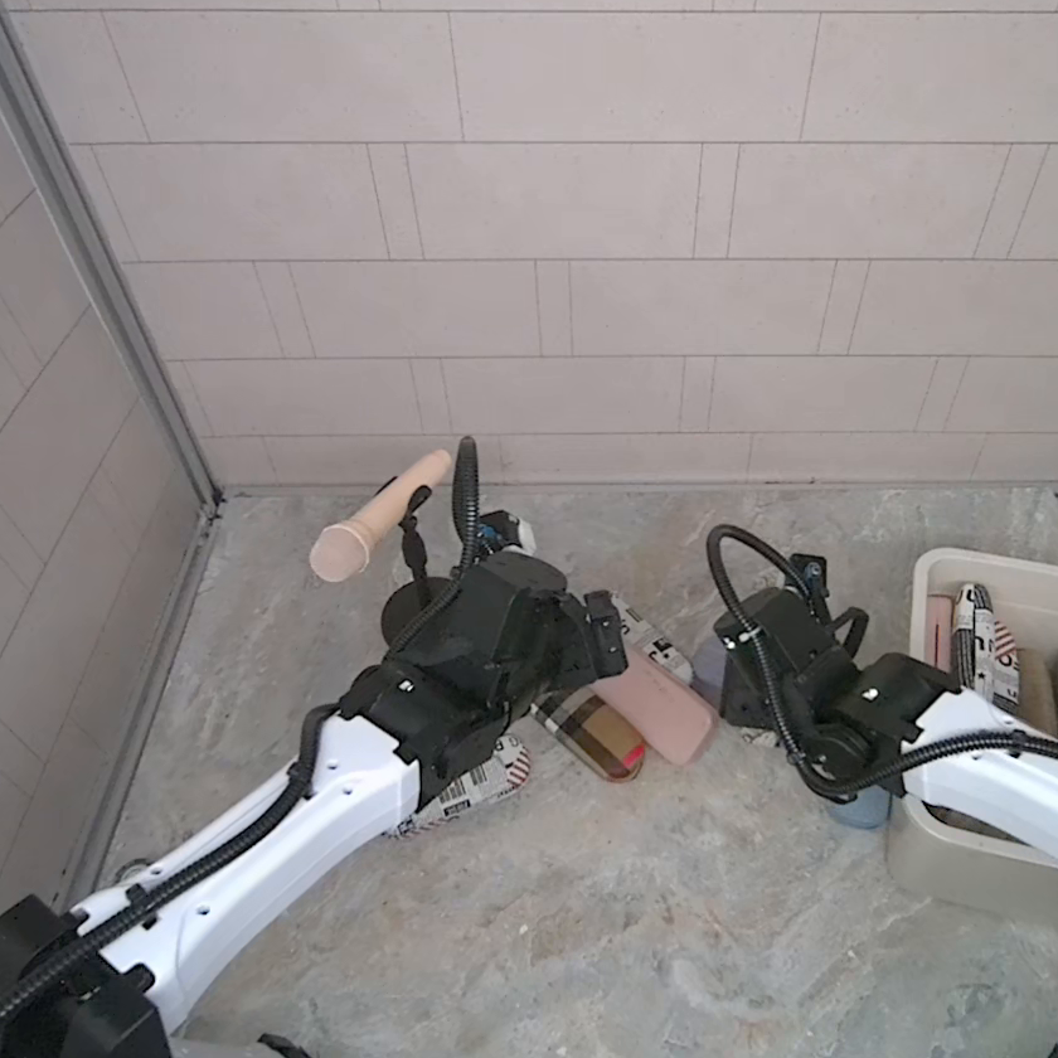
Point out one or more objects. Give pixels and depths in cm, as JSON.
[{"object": "brown plaid glasses case", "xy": [580, 716], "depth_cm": 96.4}, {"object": "beige microphone head", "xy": [341, 549], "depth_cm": 82.4}, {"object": "black microphone stand", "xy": [415, 549], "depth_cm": 98.6}]
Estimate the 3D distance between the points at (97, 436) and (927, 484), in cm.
100.8
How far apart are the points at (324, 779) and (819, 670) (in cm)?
32.3
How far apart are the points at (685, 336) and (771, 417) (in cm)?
17.3
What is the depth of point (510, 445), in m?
1.211
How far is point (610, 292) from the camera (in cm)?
104.6
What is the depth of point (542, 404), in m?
1.160
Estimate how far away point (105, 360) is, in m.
1.044
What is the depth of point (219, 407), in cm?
116.8
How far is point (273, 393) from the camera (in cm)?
114.3
